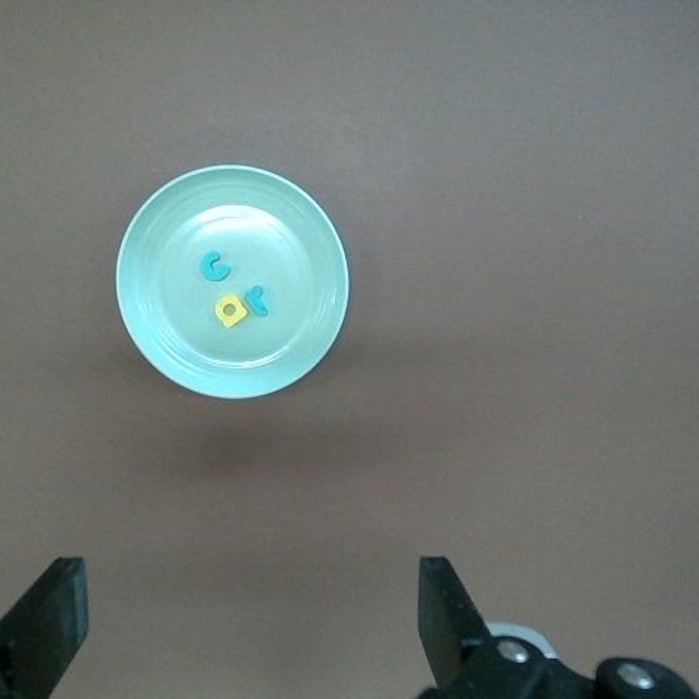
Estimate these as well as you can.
Query: Sideways and up-down adjustment to point the claw at the pale green plate at pixel <300, 217> in metres? No need to be exact. Tell me briefly.
Result: Correction is 0.02m right and 0.15m up.
Query: Along the line the hand is pointing, how far ahead of the fingertips does the pale green plate at pixel <300, 217> lie in metres? No need to be exact. Tell me briefly.
Result: About 0.33m.
